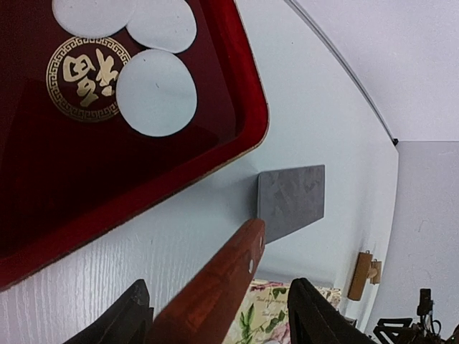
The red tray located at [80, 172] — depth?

From the viewpoint of this photo, the red tray is 121 mm away.

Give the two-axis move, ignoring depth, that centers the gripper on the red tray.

The alignment correction needed for the red tray in the gripper frame is 81 mm left and 33 mm up.

